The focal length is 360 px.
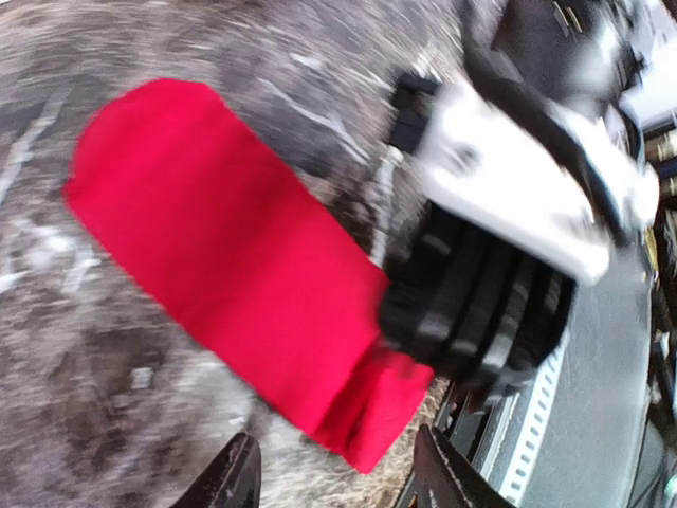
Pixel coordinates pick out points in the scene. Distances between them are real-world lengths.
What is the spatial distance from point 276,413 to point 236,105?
5.47 inches

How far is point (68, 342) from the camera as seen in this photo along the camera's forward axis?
4.08 inches

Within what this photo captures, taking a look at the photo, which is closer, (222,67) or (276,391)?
(276,391)

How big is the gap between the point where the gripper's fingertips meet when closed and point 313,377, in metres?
0.054

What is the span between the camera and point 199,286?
0.433 ft

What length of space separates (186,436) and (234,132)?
0.127m

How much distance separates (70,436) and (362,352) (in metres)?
0.125

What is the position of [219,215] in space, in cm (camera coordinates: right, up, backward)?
(-4.4, 1.6, -14.1)

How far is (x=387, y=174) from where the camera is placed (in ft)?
0.649

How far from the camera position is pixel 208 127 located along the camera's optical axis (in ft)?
0.478

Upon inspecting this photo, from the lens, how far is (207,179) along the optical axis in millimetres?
142

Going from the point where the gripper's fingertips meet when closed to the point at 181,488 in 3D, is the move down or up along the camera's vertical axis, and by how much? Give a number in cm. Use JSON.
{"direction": "down", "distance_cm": 3.7}

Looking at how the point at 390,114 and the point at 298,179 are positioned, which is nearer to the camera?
the point at 298,179

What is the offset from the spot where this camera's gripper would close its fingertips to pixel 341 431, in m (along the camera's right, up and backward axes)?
(0.003, -0.021, -0.048)

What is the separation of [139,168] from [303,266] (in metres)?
0.079

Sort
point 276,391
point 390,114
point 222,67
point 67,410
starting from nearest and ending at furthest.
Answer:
point 67,410, point 276,391, point 222,67, point 390,114

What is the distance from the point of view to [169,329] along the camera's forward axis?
0.124m

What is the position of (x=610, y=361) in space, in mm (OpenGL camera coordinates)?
(335, -126, -331)

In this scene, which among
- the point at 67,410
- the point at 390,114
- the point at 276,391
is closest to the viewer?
the point at 67,410

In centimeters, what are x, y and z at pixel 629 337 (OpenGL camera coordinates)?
(43.6, -11.8, -39.3)

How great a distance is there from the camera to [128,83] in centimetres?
13.3

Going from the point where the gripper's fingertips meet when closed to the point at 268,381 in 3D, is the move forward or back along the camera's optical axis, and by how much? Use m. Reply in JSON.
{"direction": "forward", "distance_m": 0.045}

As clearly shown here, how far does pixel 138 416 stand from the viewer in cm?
11.1

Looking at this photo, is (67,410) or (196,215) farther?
(196,215)

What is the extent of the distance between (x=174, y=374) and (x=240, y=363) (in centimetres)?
2.6

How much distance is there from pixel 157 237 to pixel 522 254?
0.122 metres

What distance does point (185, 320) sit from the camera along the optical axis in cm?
12.8
